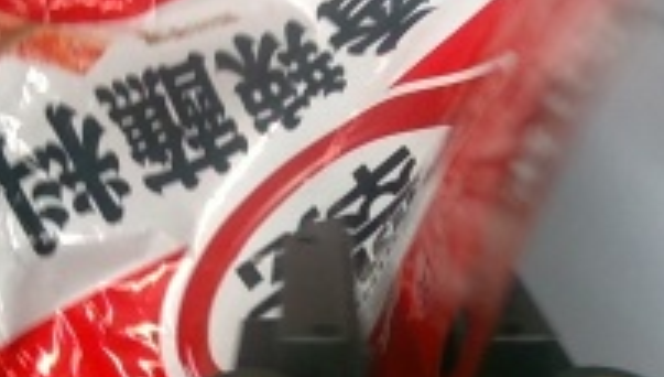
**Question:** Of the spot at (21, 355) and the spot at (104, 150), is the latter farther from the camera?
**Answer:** yes

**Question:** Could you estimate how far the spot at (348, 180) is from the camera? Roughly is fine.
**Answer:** approximately 6 in

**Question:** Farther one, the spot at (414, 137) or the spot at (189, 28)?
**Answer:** the spot at (189, 28)

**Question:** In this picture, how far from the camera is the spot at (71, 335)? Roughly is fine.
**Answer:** approximately 5 in

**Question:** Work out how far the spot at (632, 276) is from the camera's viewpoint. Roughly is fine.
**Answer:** approximately 5 in

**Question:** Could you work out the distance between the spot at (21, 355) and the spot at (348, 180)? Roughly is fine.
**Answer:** approximately 3 in

